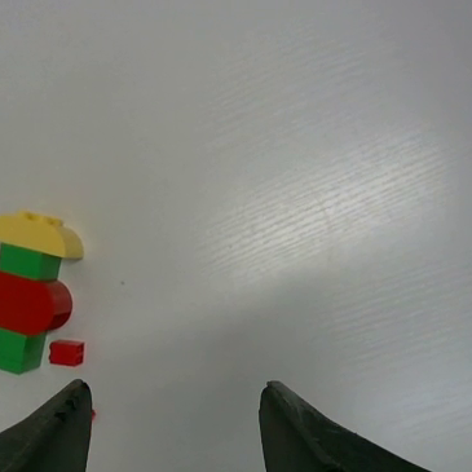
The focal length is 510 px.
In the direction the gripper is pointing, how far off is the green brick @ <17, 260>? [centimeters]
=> About 16.5 cm, forward only.
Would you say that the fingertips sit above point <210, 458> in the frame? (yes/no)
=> Yes.
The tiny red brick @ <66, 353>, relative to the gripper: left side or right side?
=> I'm going with left.
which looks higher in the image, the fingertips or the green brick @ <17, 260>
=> In the image, the green brick @ <17, 260> appears higher than the fingertips.
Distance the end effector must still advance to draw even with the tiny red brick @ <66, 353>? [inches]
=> Looks like 5.1 in.
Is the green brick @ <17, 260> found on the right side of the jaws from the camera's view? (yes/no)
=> No.
